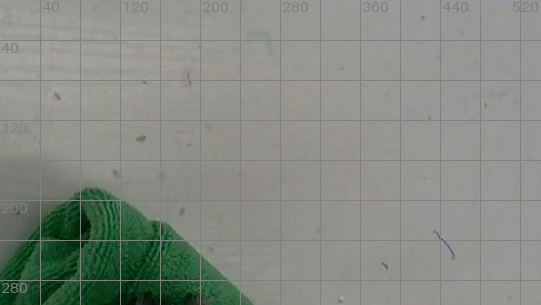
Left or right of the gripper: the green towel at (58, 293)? Left.
